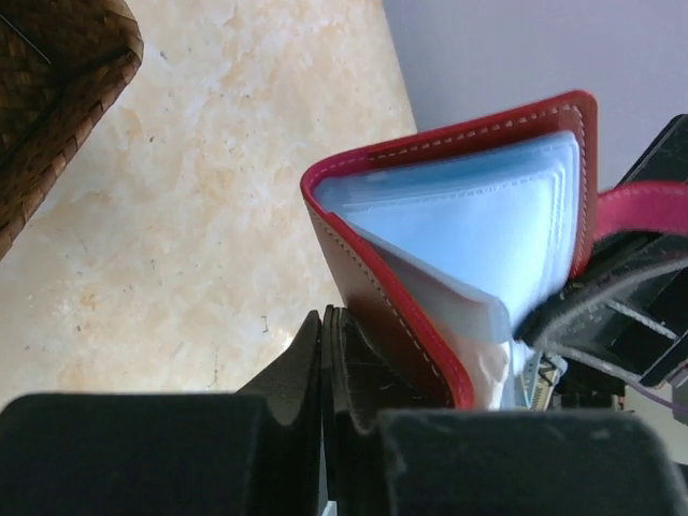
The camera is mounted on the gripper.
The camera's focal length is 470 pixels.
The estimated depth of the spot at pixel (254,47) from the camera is three hundred ninety millimetres.
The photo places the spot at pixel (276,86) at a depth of four hundred sixteen millimetres.
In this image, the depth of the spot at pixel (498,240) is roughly one hundred twenty millimetres.
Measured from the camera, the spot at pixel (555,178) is one hundred fifteen millimetres away.
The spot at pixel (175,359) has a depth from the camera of three hundred twenty-one millimetres.
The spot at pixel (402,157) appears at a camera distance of one hundred nineteen millimetres.
